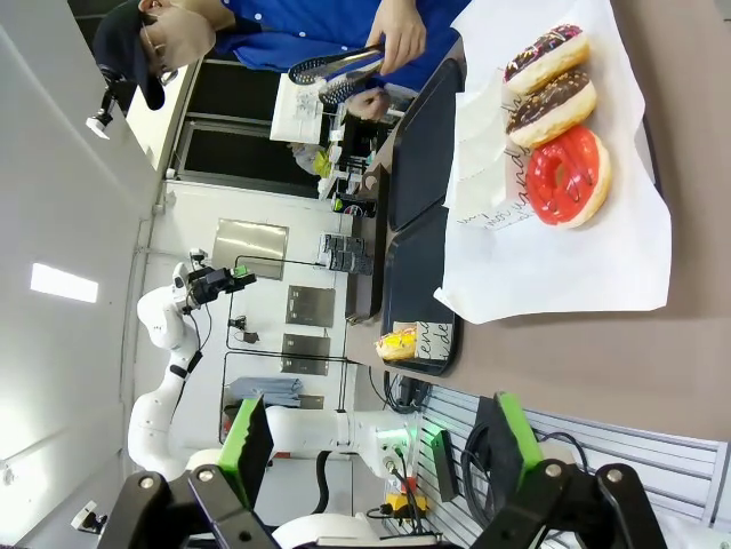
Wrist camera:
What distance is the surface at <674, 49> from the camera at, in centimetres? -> About 21.3 cm from the camera.
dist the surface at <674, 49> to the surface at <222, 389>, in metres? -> The distance is about 2.985 m.
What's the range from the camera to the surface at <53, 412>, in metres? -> Roughly 1.719 m from the viewpoint.
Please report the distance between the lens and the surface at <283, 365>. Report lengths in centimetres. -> About 282.3 cm.
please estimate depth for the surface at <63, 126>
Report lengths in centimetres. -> Looks like 163.8 cm.
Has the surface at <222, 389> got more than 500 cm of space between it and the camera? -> Nope
